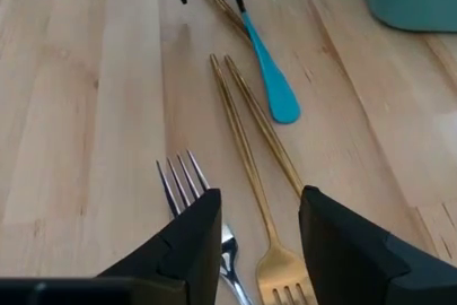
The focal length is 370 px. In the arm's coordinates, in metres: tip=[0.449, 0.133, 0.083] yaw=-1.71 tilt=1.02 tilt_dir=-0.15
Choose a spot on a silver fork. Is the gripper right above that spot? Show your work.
Silver fork: at (228, 273)
Where the gripper would land: (250, 291)
Error right in the image ≈ -0.012 m
Error up in the image ≈ 0.007 m
Image right, in the arm's axes = (cos(yaw), sin(yaw)) = (cos(-1.71), sin(-1.71)) = (-0.139, -0.990)
Image up, in the arm's axes = (-sin(yaw), cos(yaw)) = (0.990, -0.139)
Move = error right × image right + error up × image up = -0.012 × (-0.139, -0.990) + 0.007 × (0.990, -0.139) = (0.009, 0.011) m
Goal = tip + move = (0.449, 0.133) + (0.009, 0.011) = (0.458, 0.144) m
Length of the move = √(0.009² + 0.011²) = 0.014 m
Lined up (within 0.02 m)? 0.014 < 0.02, so yes
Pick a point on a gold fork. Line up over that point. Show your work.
Gold fork: at (283, 279)
Where the gripper would land: (250, 291)
Error right in the image ≈ 0.016 m
Error up in the image ≈ 0.005 m
Image right, in the arm's axes = (cos(yaw), sin(yaw)) = (cos(-1.71), sin(-1.71)) = (-0.139, -0.990)
Image up, in the arm's axes = (-sin(yaw), cos(yaw)) = (0.990, -0.139)
Move = error right × image right + error up × image up = 0.016 × (-0.139, -0.990) + 0.005 × (0.990, -0.139) = (0.003, -0.017) m
Goal = tip + move = (0.449, 0.133) + (0.003, -0.017) = (0.452, 0.116) m
Length of the move = √(0.003² + (-0.017)²) = 0.017 m
Lined up to begin with (within 0.02 m)? 0.017 < 0.02, so yes
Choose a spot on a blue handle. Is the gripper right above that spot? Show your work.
Blue handle: at (281, 96)
Where the gripper would land: (250, 291)
Error right in the image ≈ 0.025 m
Error up in the image ≈ 0.129 m
Image right, in the arm's axes = (cos(yaw), sin(yaw)) = (cos(-1.71), sin(-1.71)) = (-0.139, -0.990)
Image up, in the arm's axes = (-sin(yaw), cos(yaw)) = (0.990, -0.139)
Move = error right × image right + error up × image up = 0.025 × (-0.139, -0.990) + 0.129 × (0.990, -0.139) = (0.124, -0.043) m
Goal = tip + move = (0.449, 0.133) + (0.124, -0.043) = (0.573, 0.090) m
Length of the move = √(0.124² + (-0.043)²) = 0.131 m
Lined up (within 0.02 m)? 0.131 ≥ 0.02, so no
